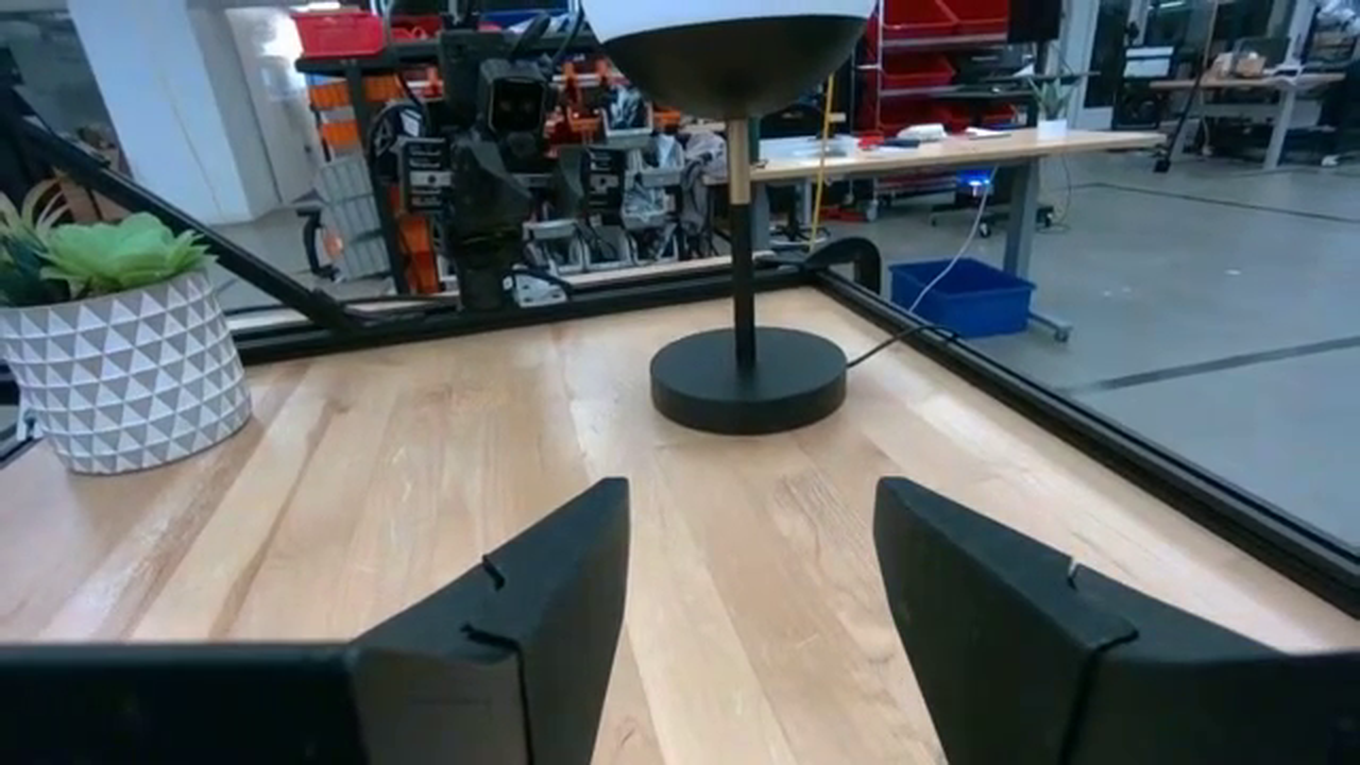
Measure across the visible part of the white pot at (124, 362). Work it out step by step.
Actual span ≈ 12.2 cm
Opposite edges: (109, 297), (142, 468)
Span in pixels = √((142 - 109)² + (468 - 297)²) = 174 px
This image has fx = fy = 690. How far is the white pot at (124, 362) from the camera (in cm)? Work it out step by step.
Distance from the camera = focal length × actual span / span in pixels = 690 × 12.2 / 174 = 48.4 cm
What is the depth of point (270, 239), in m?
4.886
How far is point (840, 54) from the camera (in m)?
0.417
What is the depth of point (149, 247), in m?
0.474
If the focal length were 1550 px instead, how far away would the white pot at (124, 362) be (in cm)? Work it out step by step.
Distance from the camera = focal length × actual span / span in pixels = 1550 × 12.2 / 174 = 108.7 cm
